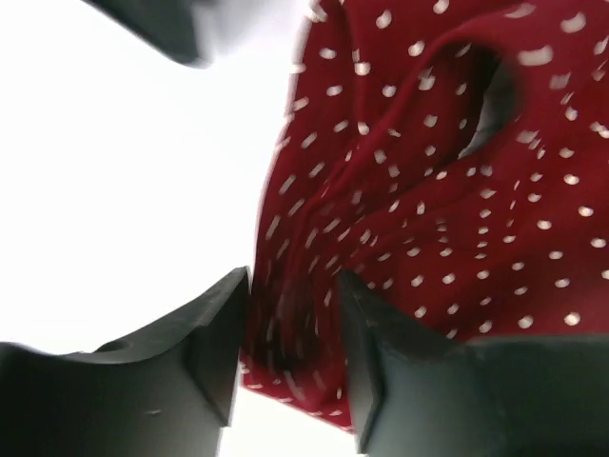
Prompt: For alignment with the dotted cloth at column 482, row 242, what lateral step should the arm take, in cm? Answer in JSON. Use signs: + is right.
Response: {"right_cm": 6.9}

